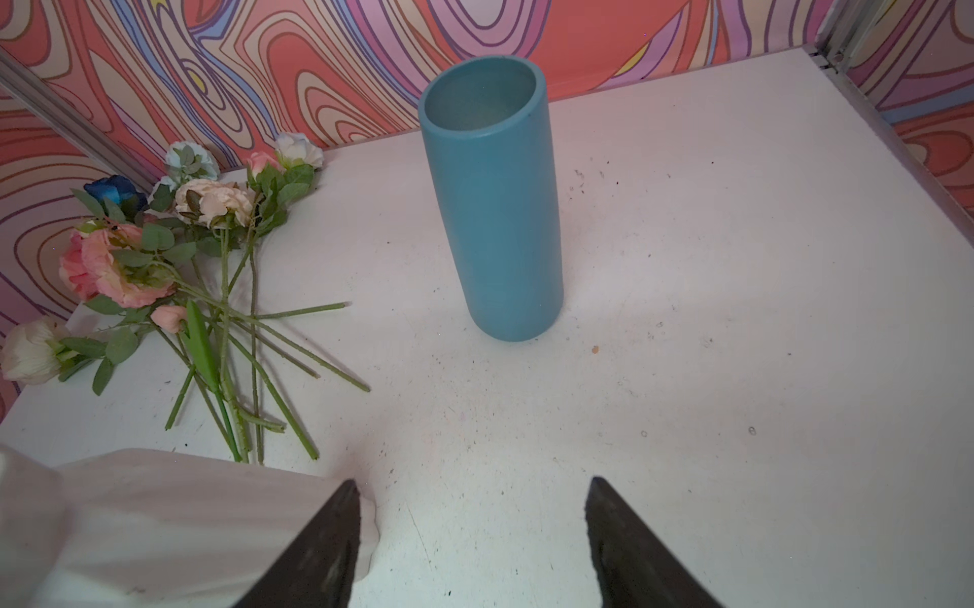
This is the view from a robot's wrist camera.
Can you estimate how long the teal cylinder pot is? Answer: 21.7 cm
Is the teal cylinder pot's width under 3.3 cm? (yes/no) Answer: No
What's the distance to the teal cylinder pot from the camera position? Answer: 27.1 cm
